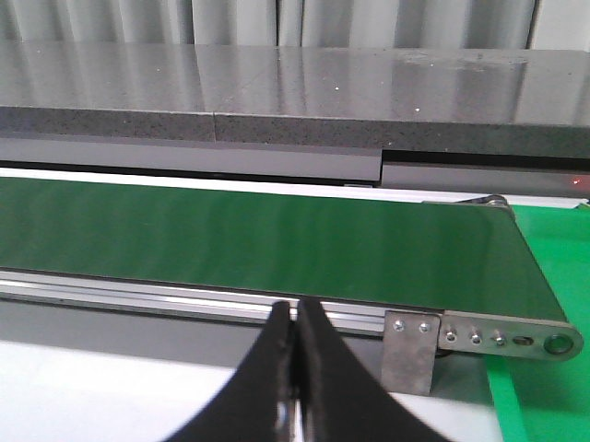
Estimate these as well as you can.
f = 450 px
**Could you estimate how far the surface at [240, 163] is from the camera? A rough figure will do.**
About 63cm from the camera.

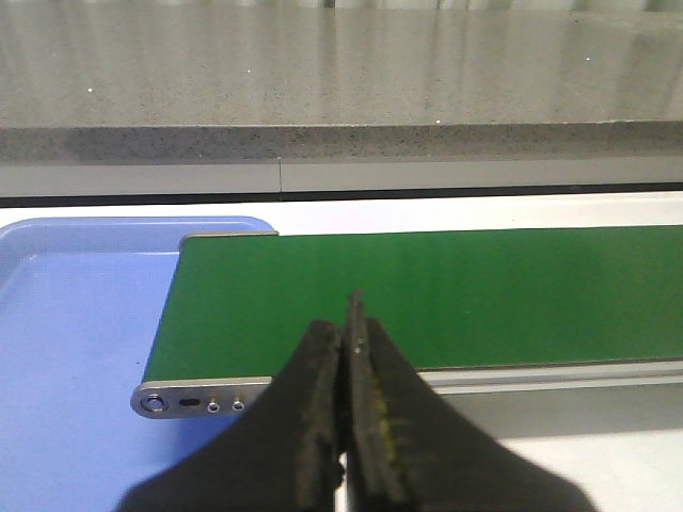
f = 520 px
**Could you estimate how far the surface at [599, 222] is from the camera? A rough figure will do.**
About 60cm from the camera.

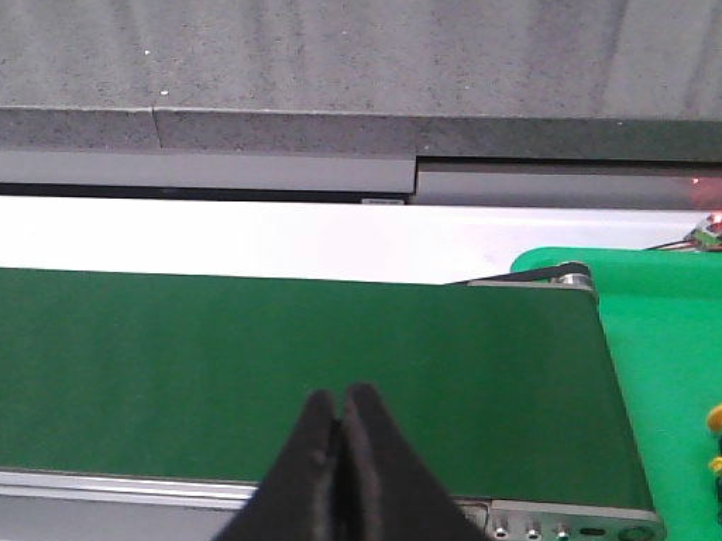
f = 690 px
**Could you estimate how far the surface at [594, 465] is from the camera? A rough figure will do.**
About 35cm from the camera.

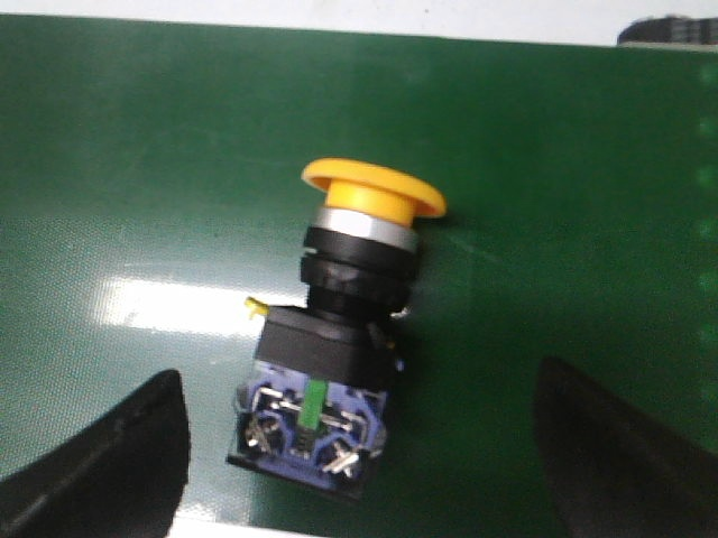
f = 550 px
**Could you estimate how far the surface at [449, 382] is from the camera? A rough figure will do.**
About 16cm from the camera.

